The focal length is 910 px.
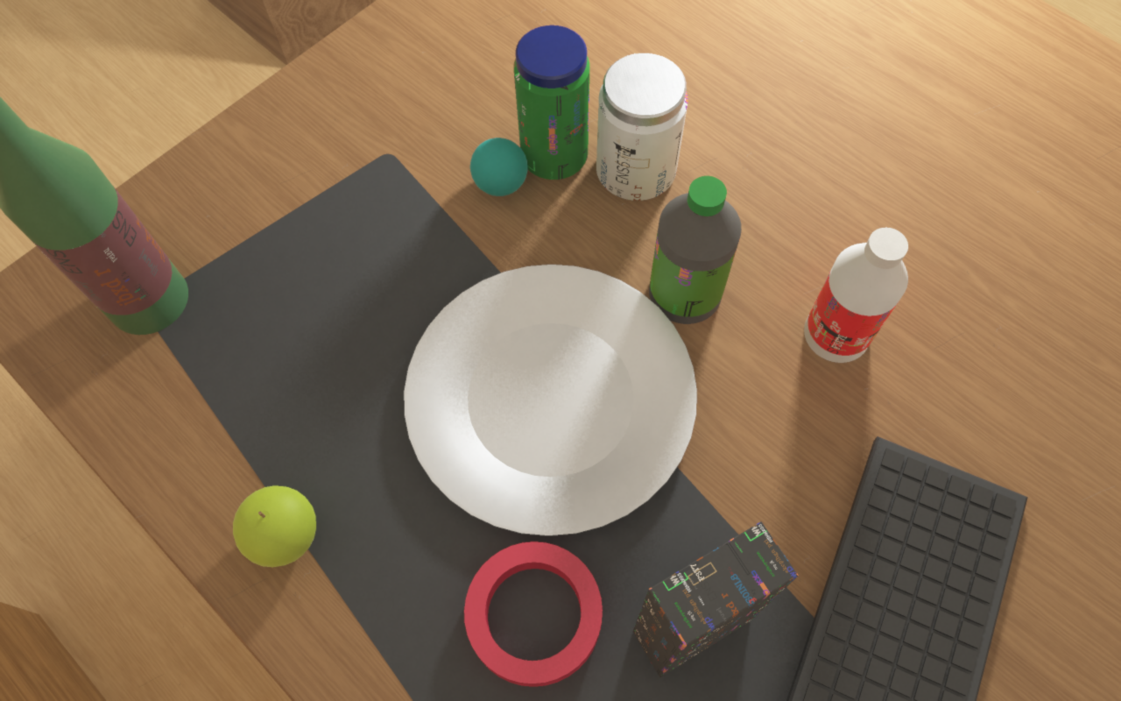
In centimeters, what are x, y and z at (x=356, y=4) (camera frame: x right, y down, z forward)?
(-40.5, -68.5, 181.0)

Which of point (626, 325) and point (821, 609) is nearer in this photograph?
point (821, 609)

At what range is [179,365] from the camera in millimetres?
844

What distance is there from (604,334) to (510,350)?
0.089m

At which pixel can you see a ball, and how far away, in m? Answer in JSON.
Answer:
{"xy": [498, 166], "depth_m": 0.873}

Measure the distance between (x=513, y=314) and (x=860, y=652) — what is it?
16.19 inches

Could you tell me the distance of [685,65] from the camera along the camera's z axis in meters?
0.991

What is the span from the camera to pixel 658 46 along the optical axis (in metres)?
1.003

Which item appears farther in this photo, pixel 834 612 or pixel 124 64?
pixel 124 64

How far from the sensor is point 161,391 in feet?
2.732

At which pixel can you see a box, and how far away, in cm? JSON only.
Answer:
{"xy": [711, 598], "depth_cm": 57.4}

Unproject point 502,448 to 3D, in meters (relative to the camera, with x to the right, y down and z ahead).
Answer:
(-0.051, 0.086, 0.800)

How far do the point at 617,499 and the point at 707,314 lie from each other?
0.649 feet

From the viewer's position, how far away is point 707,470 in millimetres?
793

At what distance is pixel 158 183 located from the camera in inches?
36.72

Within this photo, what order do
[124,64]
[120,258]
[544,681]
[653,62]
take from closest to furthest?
[544,681]
[120,258]
[653,62]
[124,64]

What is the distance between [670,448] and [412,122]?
1.465 ft

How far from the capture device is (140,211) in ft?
3.012

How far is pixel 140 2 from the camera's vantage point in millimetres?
1870
